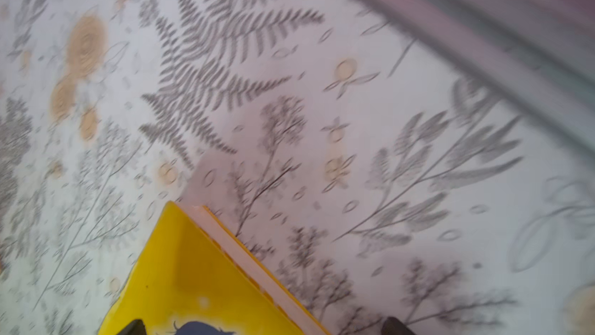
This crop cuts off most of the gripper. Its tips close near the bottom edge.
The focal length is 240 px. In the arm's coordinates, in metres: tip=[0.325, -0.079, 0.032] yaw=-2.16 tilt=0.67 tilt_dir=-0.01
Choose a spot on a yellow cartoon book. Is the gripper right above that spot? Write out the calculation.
Yellow cartoon book: at (207, 285)
Going straight down, the gripper lands at: (266, 328)
Error right in the picture ≈ -0.027 m
Error up in the picture ≈ 0.015 m
Picture right, in the arm's axes = (cos(yaw), sin(yaw)) = (cos(-2.16), sin(-2.16)) = (-0.556, -0.831)
Picture up, in the arm's axes = (-sin(yaw), cos(yaw)) = (0.831, -0.556)
Move = error right · picture right + error up · picture up = -0.027 · (-0.556, -0.831) + 0.015 · (0.831, -0.556) = (0.027, 0.014) m
Target = tip + move = (0.325, -0.079) + (0.027, 0.014) = (0.352, -0.065) m
Distance to move = √(0.027² + 0.014²) = 0.030 m
Lined up (within 0.02 m)? 0.030 ≥ 0.02, so no
